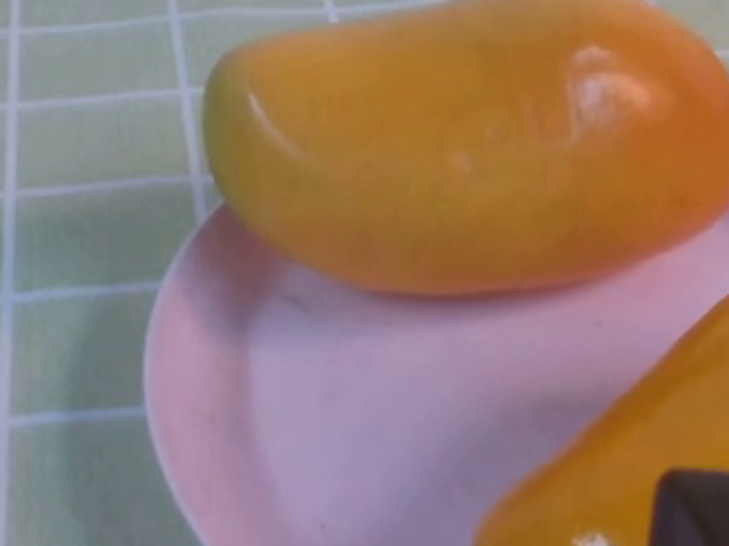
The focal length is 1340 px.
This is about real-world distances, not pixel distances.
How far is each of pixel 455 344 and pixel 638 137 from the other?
6.0cm

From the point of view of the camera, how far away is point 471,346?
0.299 m

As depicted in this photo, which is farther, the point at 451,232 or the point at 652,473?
the point at 451,232

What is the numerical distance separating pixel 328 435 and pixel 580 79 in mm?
88

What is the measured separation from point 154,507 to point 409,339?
0.070 metres

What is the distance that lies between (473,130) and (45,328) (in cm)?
10.8

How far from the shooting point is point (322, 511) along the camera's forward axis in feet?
0.865

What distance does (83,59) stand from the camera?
15.19 inches

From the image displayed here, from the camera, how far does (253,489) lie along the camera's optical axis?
266 mm

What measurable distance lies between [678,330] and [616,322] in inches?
0.52

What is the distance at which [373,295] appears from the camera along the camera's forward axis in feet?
1.018

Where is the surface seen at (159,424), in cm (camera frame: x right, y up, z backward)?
(-3.9, -2.9, -25.5)

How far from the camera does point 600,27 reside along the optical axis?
0.277 metres

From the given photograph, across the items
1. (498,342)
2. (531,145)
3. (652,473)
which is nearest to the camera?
(652,473)

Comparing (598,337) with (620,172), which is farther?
(598,337)

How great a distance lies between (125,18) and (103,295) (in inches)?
4.86

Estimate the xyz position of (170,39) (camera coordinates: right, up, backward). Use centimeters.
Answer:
(-5.7, 6.9, -39.5)

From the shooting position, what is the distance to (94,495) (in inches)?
10.46

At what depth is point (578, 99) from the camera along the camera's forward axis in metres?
0.271

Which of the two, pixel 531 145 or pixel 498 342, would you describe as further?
pixel 498 342

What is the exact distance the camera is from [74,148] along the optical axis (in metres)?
0.353

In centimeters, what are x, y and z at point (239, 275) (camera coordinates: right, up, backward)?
(-2.8, 0.0, -30.5)

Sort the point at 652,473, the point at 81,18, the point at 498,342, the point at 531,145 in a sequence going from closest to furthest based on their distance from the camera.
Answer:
the point at 652,473 < the point at 531,145 < the point at 498,342 < the point at 81,18
